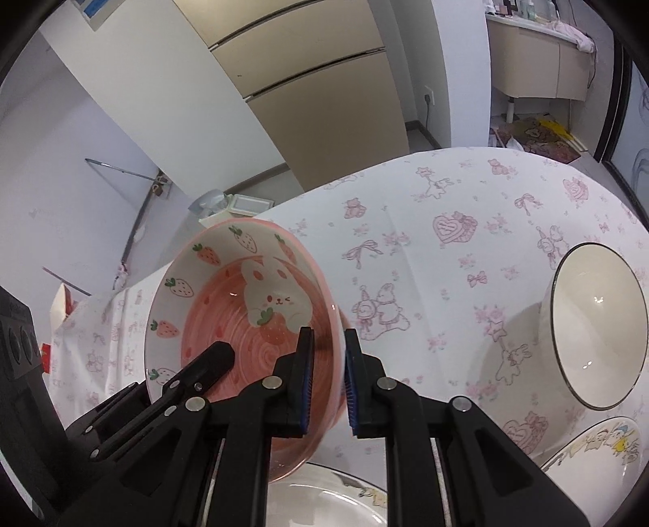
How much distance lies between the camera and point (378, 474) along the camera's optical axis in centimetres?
14.3

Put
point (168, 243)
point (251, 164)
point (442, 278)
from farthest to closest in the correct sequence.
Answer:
point (168, 243)
point (251, 164)
point (442, 278)

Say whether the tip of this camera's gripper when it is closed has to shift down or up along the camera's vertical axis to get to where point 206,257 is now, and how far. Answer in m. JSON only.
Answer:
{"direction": "up", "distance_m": 0.045}

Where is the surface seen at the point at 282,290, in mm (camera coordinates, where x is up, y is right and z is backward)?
(-11, -24, -147)

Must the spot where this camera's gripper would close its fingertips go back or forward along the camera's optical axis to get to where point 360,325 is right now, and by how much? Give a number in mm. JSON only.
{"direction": "forward", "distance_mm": 79}

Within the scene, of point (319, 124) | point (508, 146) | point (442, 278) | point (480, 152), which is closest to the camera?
point (442, 278)

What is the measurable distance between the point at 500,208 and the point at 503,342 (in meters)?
0.136

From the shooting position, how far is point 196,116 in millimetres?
1106

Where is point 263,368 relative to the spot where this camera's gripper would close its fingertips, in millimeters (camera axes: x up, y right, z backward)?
(-24, -39, -16)

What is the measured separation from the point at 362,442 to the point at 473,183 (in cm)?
27.7

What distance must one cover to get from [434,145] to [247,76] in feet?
3.543

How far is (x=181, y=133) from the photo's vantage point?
117.7cm

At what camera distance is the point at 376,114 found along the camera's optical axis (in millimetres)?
796

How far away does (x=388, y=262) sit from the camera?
8.87 inches

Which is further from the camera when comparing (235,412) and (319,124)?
(319,124)

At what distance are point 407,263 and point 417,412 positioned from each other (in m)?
0.171

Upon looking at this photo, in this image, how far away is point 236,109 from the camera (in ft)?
3.718

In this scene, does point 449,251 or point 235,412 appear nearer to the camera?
point 235,412

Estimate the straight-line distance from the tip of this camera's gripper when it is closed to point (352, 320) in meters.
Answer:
0.087

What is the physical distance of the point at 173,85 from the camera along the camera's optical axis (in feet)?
2.921

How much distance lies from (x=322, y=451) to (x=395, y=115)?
1.027 m

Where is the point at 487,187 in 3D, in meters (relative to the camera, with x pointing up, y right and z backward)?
(0.093, 0.181, -0.220)

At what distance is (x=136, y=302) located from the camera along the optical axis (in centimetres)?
35.8

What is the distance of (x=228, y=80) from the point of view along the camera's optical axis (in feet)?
3.173

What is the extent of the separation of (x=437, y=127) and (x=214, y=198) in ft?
4.339

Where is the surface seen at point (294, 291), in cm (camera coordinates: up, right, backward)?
(-1.1, -1.6, -14.3)
